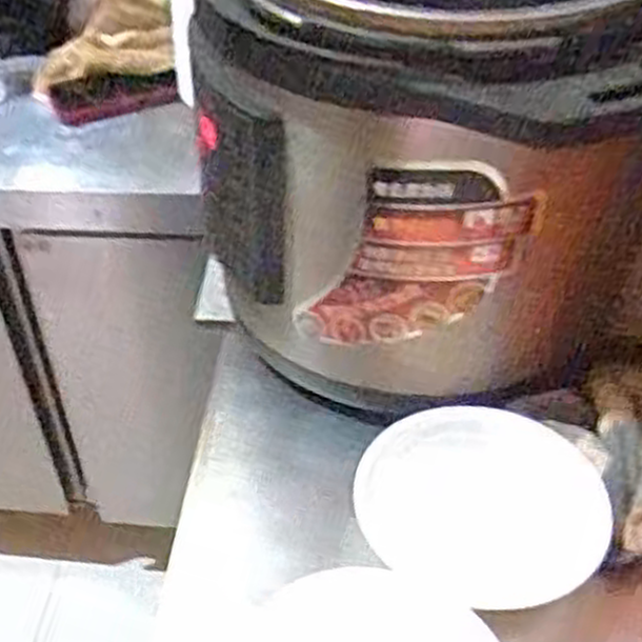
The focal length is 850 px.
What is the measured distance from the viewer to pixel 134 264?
36.89 inches

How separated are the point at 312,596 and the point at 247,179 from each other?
0.910 ft

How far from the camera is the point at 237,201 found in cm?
61.2

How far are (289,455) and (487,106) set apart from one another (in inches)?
11.43

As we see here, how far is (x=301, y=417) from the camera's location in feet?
2.220

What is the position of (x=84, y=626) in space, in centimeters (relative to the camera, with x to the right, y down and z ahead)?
(-38.3, 49.3, 127.3)

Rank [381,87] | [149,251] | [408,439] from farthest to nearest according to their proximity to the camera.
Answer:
[149,251] → [408,439] → [381,87]

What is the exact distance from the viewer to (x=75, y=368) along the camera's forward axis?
3.552ft

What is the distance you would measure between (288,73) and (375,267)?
0.428 feet

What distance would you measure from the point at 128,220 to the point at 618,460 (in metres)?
0.543

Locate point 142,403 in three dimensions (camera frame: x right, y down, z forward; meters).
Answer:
(-0.240, 0.111, 1.112)

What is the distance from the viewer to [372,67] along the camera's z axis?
19.60 inches

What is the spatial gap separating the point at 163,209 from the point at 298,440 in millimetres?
331

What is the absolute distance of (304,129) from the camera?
1.736 ft

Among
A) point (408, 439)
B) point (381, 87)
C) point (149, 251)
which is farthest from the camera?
point (149, 251)

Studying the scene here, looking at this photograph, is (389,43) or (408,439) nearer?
(389,43)

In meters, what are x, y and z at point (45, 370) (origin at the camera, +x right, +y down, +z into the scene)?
(-0.364, 0.066, 1.088)

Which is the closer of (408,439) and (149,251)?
(408,439)

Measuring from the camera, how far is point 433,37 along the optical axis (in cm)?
49.6

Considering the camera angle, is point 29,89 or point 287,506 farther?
point 29,89

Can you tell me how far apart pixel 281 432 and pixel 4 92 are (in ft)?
1.903

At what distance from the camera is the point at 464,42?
497 mm

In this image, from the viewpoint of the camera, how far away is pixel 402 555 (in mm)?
527
